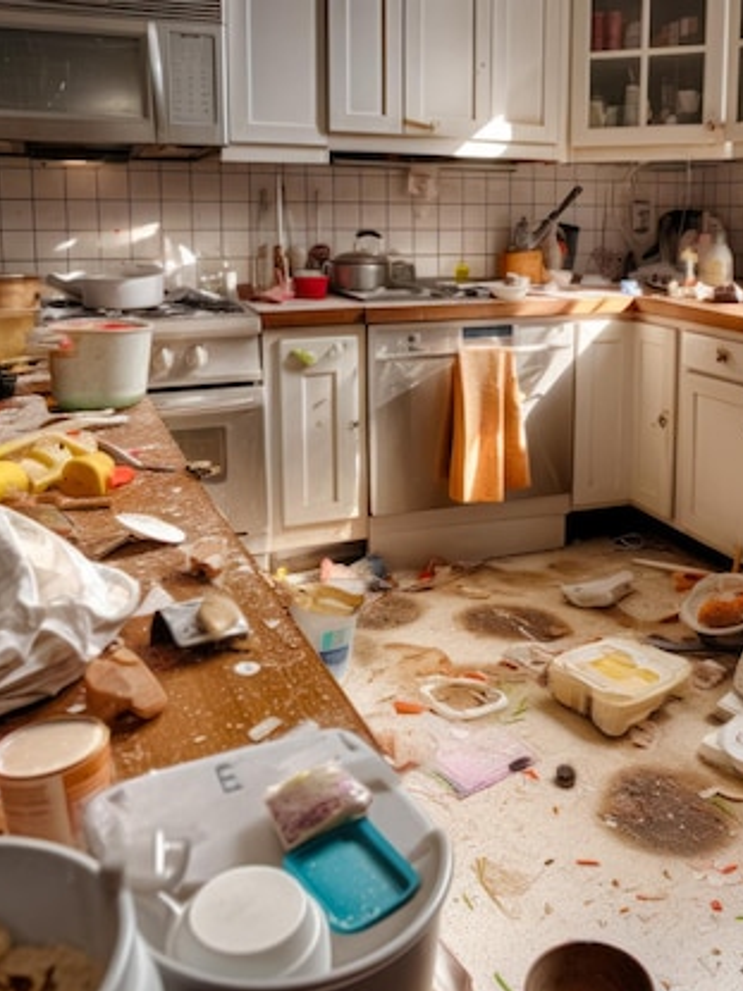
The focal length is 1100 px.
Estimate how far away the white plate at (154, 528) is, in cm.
143.7
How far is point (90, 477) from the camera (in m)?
1.593
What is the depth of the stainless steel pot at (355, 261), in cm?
375.3
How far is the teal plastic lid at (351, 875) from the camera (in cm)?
70.2
